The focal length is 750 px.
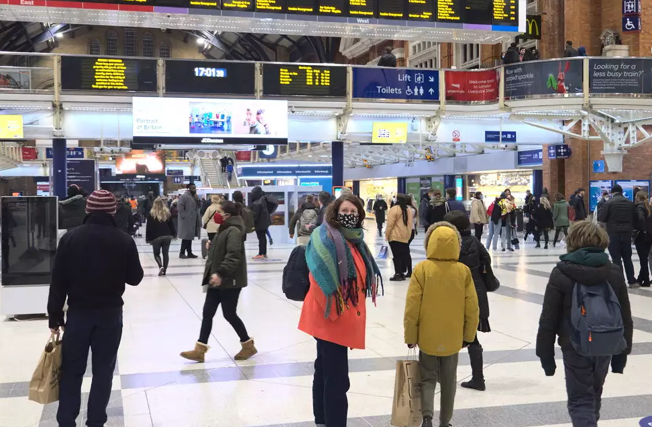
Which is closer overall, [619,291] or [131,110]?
[619,291]

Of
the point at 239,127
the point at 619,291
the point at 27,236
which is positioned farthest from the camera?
the point at 239,127

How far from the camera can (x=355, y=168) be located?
44.6 meters

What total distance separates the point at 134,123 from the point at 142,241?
10.6 m

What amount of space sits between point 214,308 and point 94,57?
12.1m

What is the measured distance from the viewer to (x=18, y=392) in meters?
6.08

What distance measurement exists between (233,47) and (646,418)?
5054 cm

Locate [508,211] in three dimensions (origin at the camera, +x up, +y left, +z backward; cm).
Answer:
(6, -478, -1960)

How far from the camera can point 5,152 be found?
35893 mm

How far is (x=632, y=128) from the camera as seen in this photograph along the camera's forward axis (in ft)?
68.1

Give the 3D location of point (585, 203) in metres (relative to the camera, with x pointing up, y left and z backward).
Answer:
(0.30, -7.77, -22.34)

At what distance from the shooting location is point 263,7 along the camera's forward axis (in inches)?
675

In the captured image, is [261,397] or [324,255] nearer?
[324,255]

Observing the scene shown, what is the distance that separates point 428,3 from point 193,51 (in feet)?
128

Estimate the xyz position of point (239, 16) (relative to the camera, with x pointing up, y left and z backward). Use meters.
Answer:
(4.48, 1.97, -17.01)

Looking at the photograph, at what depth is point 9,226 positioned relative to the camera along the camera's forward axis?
31.6ft

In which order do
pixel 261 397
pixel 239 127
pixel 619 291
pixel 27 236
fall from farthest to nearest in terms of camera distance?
pixel 239 127 → pixel 27 236 → pixel 261 397 → pixel 619 291

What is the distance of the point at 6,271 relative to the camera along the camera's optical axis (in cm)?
958

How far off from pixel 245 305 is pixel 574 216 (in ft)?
44.8

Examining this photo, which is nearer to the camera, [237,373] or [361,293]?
[361,293]

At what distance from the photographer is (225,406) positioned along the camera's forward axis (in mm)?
5582

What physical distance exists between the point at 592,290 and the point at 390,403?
2.14 metres

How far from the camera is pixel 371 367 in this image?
6.79 m
